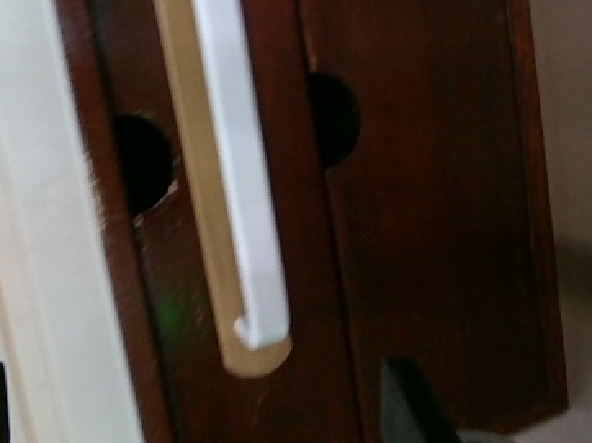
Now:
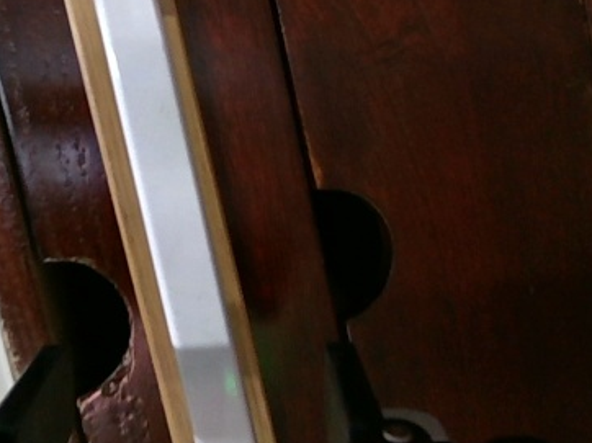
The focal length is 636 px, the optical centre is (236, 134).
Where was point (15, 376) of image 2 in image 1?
[94, 197]
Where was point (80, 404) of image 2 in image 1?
[137, 221]
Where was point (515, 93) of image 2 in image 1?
[450, 13]
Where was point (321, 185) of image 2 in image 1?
[314, 70]
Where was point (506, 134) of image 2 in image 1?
[442, 42]
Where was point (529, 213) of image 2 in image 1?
[454, 99]
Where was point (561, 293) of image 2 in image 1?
[473, 158]
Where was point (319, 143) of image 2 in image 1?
[314, 38]
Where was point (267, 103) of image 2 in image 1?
[279, 7]
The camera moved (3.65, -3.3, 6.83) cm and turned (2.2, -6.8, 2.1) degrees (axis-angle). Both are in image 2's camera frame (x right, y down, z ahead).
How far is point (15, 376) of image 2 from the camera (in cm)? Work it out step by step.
Match in image 1: (94, 197)
Lens distortion: small
With the camera's turn undone = (94, 197) rotated by (-2.2, 6.8, -2.1) degrees = (174, 224)
Parallax in x = 174 − 15 = 159 px
Pixels from centre = 174 − 236 = -62 px
Depth = (focal length × move right − pixels from centre × move ahead) ÷ parallax = (636 × 3.65 − (-62) × 6.83) ÷ 159 = (2321.4 − (-423.46)) ÷ 159 = 2744.86 ÷ 159 = 17.3 cm
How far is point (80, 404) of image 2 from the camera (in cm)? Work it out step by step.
Match in image 1: (137, 221)
Lens distortion: small
With the camera's turn undone = (137, 221) rotated by (-2.2, 6.8, -2.1) degrees = (217, 247)
Parallax in y = 247 − 404 = -157 px
Pixels from centre = 247 − 134 = 113 px
Depth = (focal length × move down − pixels from centre × move ahead) ÷ parallax = (636 × (-3.3) − 113 × 6.83) ÷ (-157) = (-2098.8 − 771.79) ÷ (-157) = -2870.59 ÷ (-157) = 18.3 cm
